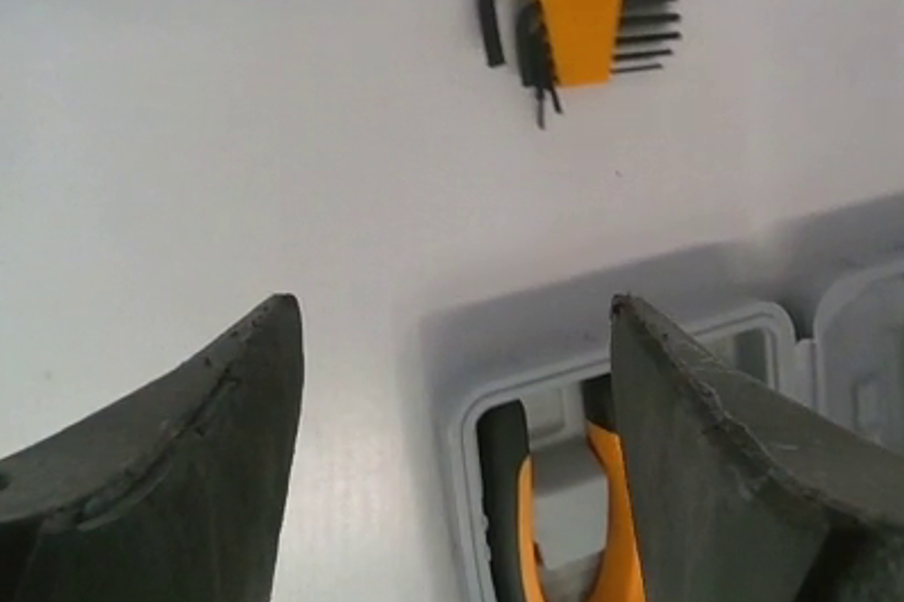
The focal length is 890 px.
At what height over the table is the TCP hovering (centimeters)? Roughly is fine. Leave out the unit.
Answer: 11
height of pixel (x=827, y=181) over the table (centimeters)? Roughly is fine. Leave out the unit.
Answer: 0
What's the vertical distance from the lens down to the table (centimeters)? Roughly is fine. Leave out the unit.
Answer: 24
